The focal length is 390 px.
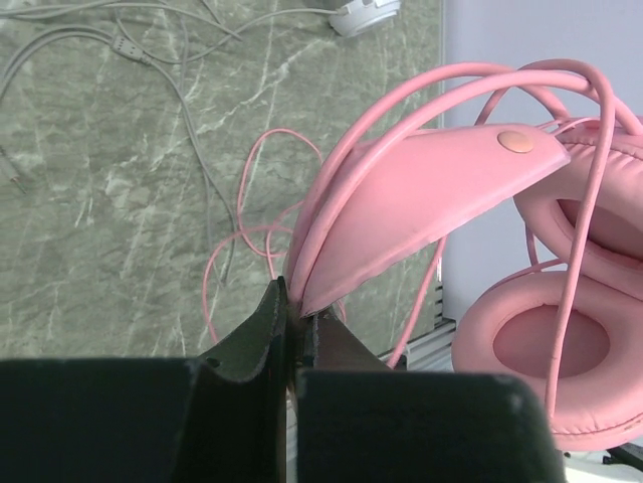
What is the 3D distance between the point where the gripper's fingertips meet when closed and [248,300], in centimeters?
35.3

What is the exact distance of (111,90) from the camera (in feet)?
1.197

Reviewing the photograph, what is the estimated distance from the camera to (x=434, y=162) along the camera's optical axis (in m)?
0.126

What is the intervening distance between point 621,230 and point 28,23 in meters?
0.439

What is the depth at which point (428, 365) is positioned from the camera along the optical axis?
796 mm

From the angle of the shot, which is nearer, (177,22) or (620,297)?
(620,297)

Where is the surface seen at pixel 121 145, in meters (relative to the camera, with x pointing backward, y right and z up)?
(-0.375, -0.191, 0.095)

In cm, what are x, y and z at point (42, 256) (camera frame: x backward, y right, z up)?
(-34.0, -24.2, -1.1)

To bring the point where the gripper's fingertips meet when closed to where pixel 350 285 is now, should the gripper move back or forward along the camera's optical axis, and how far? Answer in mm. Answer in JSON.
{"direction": "back", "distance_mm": 36}

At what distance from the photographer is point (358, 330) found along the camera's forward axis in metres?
0.637

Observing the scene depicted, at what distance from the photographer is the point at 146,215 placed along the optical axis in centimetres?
39.7

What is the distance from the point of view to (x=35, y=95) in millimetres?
327

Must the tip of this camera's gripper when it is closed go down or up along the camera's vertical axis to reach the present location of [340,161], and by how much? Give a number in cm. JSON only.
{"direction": "up", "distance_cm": 4.4}

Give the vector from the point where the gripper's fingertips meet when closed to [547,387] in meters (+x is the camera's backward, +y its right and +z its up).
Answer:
(-0.030, 0.111, -0.049)

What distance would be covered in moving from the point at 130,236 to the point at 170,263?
0.163 feet

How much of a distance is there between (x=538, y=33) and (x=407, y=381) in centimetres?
83.1

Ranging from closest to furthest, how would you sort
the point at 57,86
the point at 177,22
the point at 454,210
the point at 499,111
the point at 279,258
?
the point at 454,210
the point at 57,86
the point at 177,22
the point at 279,258
the point at 499,111

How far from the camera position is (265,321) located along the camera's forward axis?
0.098 metres

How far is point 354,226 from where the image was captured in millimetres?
119

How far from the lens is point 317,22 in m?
0.529

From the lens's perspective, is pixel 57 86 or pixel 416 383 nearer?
pixel 416 383

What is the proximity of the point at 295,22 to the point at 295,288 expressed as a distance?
48.8cm

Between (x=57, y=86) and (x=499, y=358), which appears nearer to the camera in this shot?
(x=499, y=358)

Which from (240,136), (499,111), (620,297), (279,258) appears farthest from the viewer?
(499,111)

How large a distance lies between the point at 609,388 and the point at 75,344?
1.329 ft

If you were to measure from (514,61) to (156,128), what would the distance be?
25.33 inches

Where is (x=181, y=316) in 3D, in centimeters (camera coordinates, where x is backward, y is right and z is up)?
(-43.1, -15.2, -7.9)
